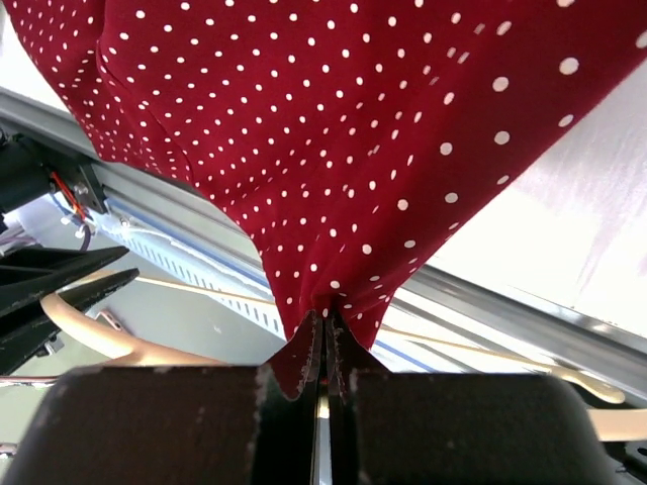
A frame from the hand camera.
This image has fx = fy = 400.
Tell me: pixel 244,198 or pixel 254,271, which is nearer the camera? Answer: pixel 244,198
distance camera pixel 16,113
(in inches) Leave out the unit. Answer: 15.4
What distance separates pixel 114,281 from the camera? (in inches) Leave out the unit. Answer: 9.9
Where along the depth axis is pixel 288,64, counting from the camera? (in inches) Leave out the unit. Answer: 6.8
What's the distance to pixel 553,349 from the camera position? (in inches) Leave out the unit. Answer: 7.9
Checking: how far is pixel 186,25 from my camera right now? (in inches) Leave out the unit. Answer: 6.9
